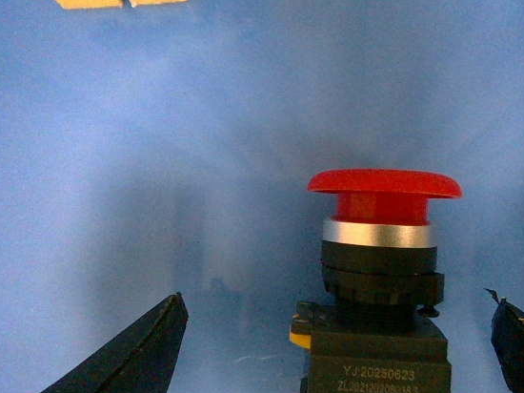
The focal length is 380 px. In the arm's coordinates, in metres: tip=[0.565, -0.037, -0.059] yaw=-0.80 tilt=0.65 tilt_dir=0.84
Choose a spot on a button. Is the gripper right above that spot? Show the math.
Button: pixel (381, 308)
Spot straight below the gripper: (333, 298)
Offset right in the picture ≈ 0.010 m
Offset up in the picture ≈ -0.001 m
Picture right, in the arm's axes = (cos(yaw), sin(yaw)) = (cos(-0.80), sin(-0.80)) = (0.697, -0.717)
Picture up, in the arm's axes = (-sin(yaw), cos(yaw)) = (0.717, 0.697)
Move = offset right · picture right + offset up · picture up = 0.010 · (0.697, -0.717) + (-0.001) · (0.717, 0.697) = (0.006, -0.008) m
Goal = tip + move = (0.565, -0.037) + (0.006, -0.008) = (0.571, -0.045) m
Length of the move = √(0.006² + (-0.008)²) = 0.010 m
Lined up (within 0.02 m)? 0.010 < 0.02, so yes
